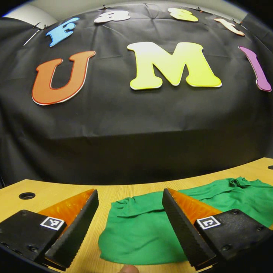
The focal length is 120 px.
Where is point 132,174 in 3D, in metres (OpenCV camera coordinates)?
(-0.014, 0.139, 0.377)

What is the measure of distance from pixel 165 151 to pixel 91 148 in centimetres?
23.4

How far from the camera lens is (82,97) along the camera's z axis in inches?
14.12

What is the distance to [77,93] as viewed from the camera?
36.3 centimetres

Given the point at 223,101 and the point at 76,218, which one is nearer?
the point at 76,218

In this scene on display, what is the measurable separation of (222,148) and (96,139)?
0.43 meters

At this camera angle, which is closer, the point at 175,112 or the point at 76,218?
the point at 76,218

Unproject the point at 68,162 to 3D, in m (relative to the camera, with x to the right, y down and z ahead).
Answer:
(-0.234, 0.100, 0.365)

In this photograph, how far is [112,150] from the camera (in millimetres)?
364

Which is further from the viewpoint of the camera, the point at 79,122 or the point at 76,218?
the point at 79,122

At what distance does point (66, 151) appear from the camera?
1.179 ft

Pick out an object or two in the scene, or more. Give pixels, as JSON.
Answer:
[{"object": "wooden table", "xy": [6, 202]}, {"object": "green shirt", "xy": [142, 231]}]

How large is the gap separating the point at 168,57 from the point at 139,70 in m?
0.13

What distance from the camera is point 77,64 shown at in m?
0.36

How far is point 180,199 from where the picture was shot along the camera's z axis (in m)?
0.10

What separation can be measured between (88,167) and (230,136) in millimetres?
521

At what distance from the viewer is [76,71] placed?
35.8 cm

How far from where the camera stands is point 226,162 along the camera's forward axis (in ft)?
1.18
